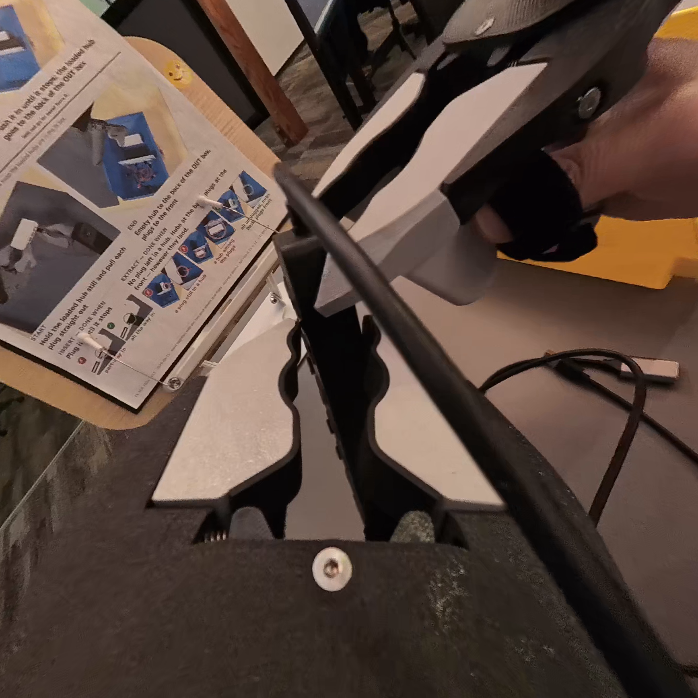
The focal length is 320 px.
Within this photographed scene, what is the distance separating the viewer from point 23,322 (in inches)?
10.83

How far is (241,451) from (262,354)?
37mm

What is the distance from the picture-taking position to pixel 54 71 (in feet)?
0.87

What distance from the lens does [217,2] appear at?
2086mm

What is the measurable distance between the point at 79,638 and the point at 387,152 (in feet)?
0.53

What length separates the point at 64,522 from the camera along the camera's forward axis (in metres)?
1.86

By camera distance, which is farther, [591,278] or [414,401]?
[591,278]

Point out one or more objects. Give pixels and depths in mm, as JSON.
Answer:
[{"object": "yellow bin", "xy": [639, 248], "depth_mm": 251}, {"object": "grey table", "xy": [556, 332], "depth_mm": 307}]

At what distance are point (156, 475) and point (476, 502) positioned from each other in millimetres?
64

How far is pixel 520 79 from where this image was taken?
0.09 m

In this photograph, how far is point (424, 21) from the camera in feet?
3.15

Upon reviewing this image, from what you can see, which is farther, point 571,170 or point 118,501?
point 571,170

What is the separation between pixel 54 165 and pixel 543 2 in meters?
0.37

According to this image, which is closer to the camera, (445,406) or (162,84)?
(445,406)

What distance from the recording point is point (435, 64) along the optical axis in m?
0.13

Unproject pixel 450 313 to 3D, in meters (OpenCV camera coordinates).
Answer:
(0.115, -0.041, 0.372)

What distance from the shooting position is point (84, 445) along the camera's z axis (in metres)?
2.19

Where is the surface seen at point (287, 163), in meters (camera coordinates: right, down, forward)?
(-0.532, -1.592, 2.718)
